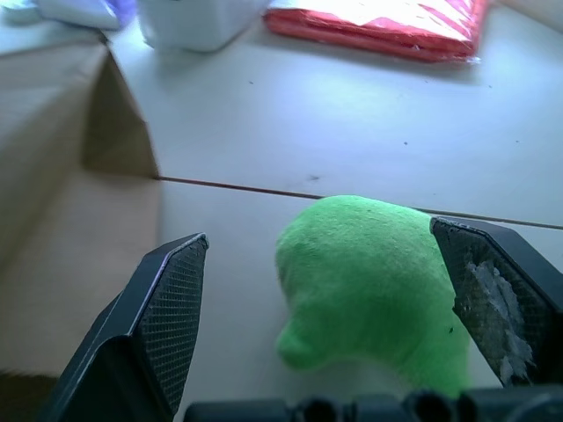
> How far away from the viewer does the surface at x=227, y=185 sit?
203 millimetres.
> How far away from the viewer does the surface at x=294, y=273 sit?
130 millimetres.
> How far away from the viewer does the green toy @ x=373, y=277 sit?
119 millimetres.
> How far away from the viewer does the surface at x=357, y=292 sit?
119 millimetres.
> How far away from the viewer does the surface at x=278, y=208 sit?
190 millimetres.
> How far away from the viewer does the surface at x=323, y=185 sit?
205 millimetres.
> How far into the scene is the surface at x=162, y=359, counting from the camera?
67 millimetres.
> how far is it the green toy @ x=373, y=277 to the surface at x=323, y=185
94 millimetres.
